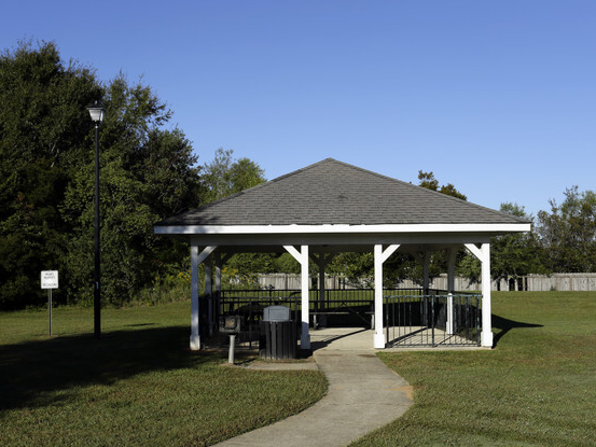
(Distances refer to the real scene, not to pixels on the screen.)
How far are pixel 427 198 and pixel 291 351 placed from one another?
5592 mm

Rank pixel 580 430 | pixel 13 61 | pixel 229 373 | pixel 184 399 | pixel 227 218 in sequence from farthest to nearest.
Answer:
pixel 13 61 → pixel 227 218 → pixel 229 373 → pixel 184 399 → pixel 580 430

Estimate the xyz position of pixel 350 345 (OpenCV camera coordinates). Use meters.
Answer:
(1.31, 3.02, 16.04)

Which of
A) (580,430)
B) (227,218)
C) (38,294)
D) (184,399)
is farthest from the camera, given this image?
(38,294)

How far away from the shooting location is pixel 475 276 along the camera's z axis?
137ft

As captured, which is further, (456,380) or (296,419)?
(456,380)

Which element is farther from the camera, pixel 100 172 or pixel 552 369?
pixel 100 172

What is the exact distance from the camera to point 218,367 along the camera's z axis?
12521 millimetres

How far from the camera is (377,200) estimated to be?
16.4 metres

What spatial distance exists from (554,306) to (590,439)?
26904mm

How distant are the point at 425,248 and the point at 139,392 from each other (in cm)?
1135

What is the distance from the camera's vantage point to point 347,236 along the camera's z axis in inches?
616

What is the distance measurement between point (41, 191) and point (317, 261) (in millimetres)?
17198

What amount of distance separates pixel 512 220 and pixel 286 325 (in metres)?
5.96

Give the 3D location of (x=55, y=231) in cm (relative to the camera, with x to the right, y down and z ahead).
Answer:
(-1235, 39, 3287)

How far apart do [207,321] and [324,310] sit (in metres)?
4.89

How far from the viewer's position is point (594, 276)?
42.0m

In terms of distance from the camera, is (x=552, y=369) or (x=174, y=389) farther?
(x=552, y=369)

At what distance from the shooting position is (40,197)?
3242cm

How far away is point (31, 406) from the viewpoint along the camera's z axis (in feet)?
29.5

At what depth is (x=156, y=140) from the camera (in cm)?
4332

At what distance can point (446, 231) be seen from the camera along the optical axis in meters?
15.2

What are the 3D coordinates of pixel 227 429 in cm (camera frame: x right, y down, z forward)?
(-83, 243, 763)
